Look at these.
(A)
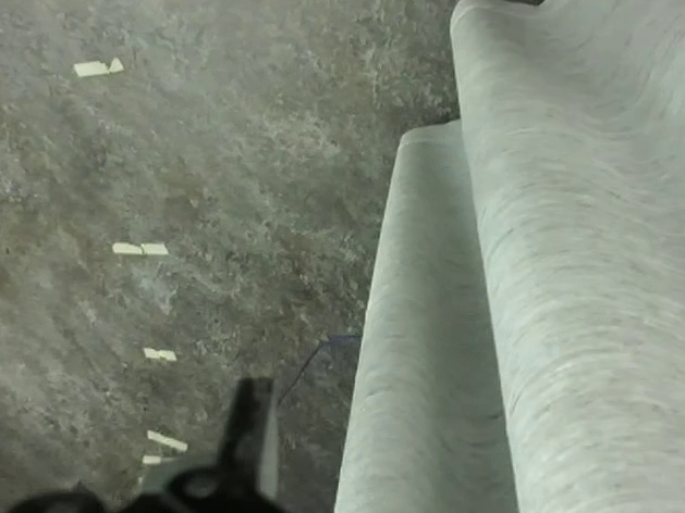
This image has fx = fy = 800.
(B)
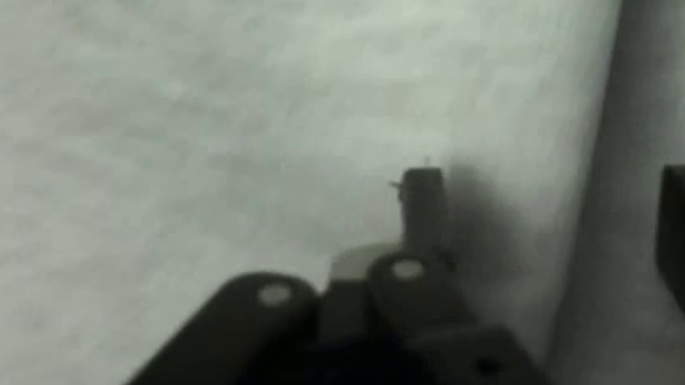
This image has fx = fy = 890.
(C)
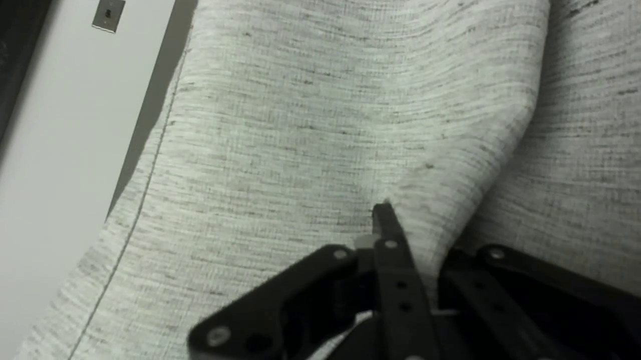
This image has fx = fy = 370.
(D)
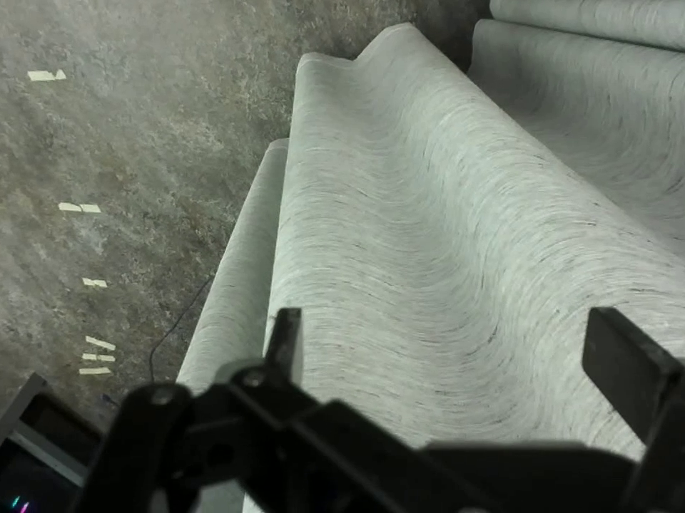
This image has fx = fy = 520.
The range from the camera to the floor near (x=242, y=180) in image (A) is 1.73 metres.
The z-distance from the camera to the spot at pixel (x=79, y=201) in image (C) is 1.24 metres.
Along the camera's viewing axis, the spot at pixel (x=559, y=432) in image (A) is 0.37 metres out.
